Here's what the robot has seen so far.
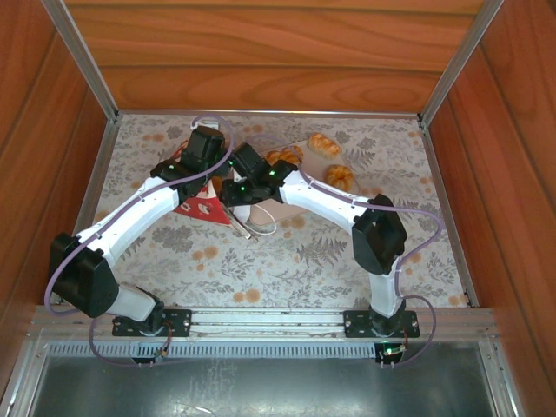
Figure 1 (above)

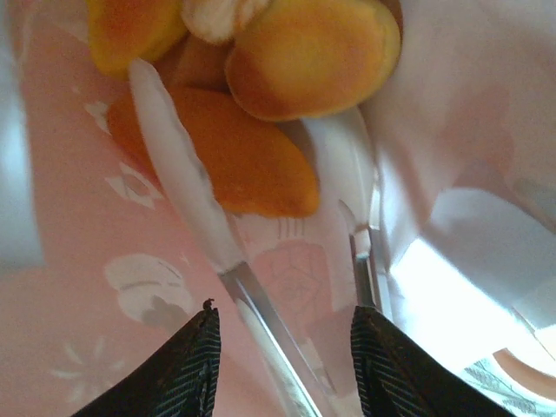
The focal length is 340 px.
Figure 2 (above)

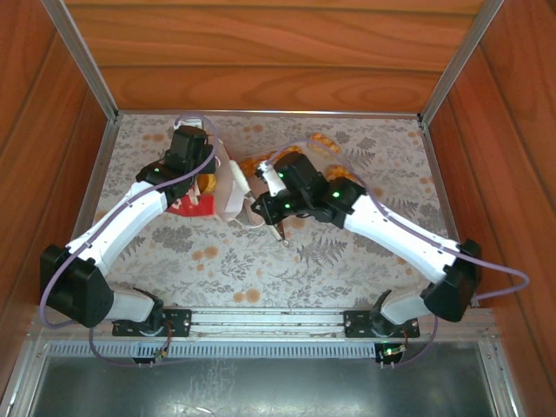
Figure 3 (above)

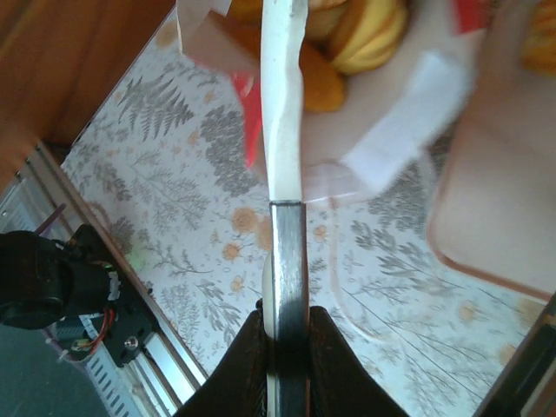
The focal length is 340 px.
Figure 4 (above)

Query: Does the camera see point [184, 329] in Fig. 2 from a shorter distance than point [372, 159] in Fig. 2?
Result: yes
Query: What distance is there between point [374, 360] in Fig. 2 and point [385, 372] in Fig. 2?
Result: roughly 6 mm
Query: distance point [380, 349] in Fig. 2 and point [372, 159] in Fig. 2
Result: roughly 58 mm
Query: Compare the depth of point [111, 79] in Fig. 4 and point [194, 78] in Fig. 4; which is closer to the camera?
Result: point [194, 78] in Fig. 4
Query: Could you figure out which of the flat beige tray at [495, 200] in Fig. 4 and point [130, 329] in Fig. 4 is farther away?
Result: point [130, 329] in Fig. 4
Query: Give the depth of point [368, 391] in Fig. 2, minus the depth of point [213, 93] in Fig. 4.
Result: -361 mm
